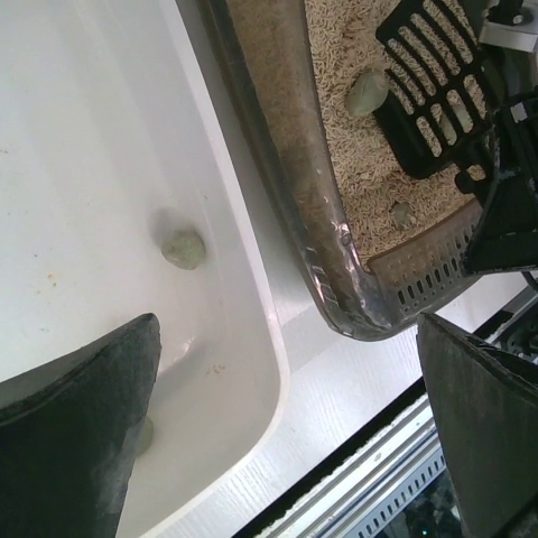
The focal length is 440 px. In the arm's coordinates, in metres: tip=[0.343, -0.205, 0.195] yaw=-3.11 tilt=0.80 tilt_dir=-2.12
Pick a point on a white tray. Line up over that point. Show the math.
White tray: pixel (80, 146)
Spot straight below the gripper: (168, 248)
Error right in the picture ≈ -0.046 m
Error up in the picture ≈ 0.065 m
Picture right, in the arm's axes = (cos(yaw), sin(yaw)) = (cos(-3.11), sin(-3.11)) = (-1.000, -0.032)
Picture up, in the arm's axes = (-sin(yaw), cos(yaw)) = (0.032, -1.000)
Move = error right × picture right + error up × picture up = -0.046 × (-1.000, -0.032) + 0.065 × (0.032, -1.000) = (0.048, -0.064) m
New position = tip + move = (0.343, -0.205) + (0.048, -0.064) = (0.391, -0.269) m
Length of the move = √(0.048² + (-0.064)²) = 0.080 m
Lined up to begin with (within 0.02 m)? 0.080 ≥ 0.02, so no
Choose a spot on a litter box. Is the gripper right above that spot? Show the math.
Litter box: pixel (376, 302)
Spot straight below the gripper: (168, 248)
Error right in the picture ≈ 0.127 m
Error up in the picture ≈ -0.041 m
Picture right, in the arm's axes = (cos(yaw), sin(yaw)) = (cos(-3.11), sin(-3.11)) = (-1.000, -0.032)
Picture up, in the arm's axes = (-sin(yaw), cos(yaw)) = (0.032, -1.000)
Move = error right × picture right + error up × picture up = 0.127 × (-1.000, -0.032) + (-0.041) × (0.032, -1.000) = (-0.128, 0.037) m
New position = tip + move = (0.343, -0.205) + (-0.128, 0.037) = (0.215, -0.168) m
Length of the move = √((-0.128)² + 0.037²) = 0.133 m
Lined up (within 0.02 m)? 0.133 ≥ 0.02, so no
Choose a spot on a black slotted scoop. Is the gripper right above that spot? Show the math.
Black slotted scoop: pixel (433, 117)
Spot straight below the gripper: (168, 248)
Error right in the picture ≈ 0.190 m
Error up in the picture ≈ 0.087 m
Picture right, in the arm's axes = (cos(yaw), sin(yaw)) = (cos(-3.11), sin(-3.11)) = (-1.000, -0.032)
Picture up, in the arm's axes = (-sin(yaw), cos(yaw)) = (0.032, -1.000)
Move = error right × picture right + error up × picture up = 0.190 × (-1.000, -0.032) + 0.087 × (0.032, -1.000) = (-0.187, -0.093) m
New position = tip + move = (0.343, -0.205) + (-0.187, -0.093) = (0.156, -0.298) m
Length of the move = √((-0.187)² + (-0.093)²) = 0.209 m
Lined up (within 0.02 m)? 0.209 ≥ 0.02, so no
